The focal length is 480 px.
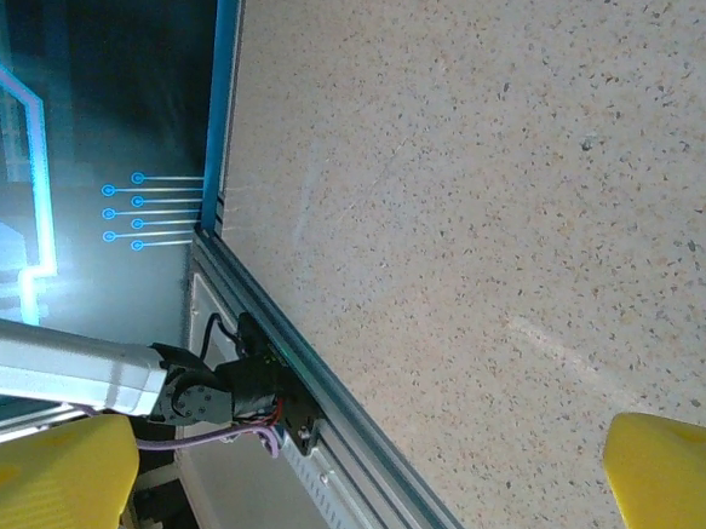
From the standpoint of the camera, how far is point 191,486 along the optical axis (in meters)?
0.945

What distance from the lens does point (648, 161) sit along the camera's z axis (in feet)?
0.732

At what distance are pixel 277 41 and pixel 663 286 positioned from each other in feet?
1.403

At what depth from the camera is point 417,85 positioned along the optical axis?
341 millimetres

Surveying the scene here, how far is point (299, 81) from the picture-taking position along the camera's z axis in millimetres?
468

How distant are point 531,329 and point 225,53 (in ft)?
1.761

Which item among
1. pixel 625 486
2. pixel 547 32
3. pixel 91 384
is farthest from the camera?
pixel 91 384

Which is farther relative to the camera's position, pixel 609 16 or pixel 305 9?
pixel 305 9

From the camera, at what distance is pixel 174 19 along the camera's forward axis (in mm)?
612

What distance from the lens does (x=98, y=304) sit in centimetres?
74.4

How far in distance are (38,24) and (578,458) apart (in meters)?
0.679

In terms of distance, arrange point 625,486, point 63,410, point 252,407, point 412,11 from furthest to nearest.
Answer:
1. point 63,410
2. point 252,407
3. point 412,11
4. point 625,486

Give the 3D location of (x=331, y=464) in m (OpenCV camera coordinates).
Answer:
(-0.023, 0.209, 0.496)

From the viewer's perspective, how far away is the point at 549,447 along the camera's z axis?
0.285 metres

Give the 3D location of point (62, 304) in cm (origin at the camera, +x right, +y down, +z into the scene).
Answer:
(-43.5, 6.0, 71.1)

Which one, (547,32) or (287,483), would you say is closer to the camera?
(547,32)

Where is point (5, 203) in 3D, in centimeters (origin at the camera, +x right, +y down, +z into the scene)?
(-44.5, -7.8, 60.8)

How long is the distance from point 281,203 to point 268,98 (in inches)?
4.63

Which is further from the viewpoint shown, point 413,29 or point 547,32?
point 413,29

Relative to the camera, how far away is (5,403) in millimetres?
729

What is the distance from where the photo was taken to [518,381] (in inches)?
11.71

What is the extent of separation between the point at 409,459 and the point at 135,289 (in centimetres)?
55.9

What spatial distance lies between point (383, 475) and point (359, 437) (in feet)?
0.135
